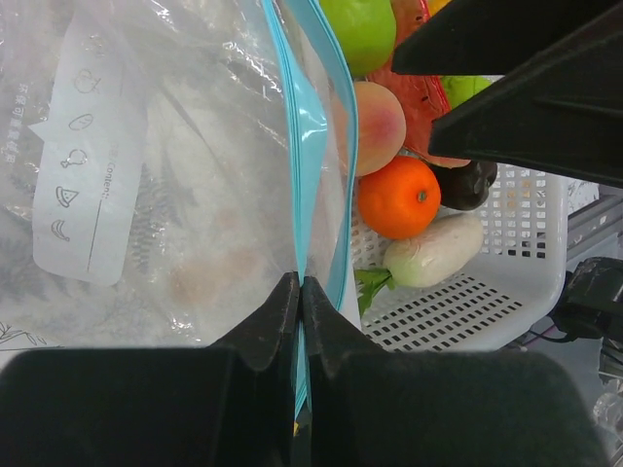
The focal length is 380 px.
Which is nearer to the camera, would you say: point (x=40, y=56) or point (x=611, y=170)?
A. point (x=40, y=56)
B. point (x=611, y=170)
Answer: B
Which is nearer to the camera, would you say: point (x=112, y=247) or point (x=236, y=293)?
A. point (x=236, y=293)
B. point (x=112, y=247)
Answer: B
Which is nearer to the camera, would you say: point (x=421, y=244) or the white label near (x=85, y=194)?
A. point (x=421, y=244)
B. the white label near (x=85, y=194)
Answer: B
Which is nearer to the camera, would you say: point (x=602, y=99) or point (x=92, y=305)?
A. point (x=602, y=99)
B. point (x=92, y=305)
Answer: A
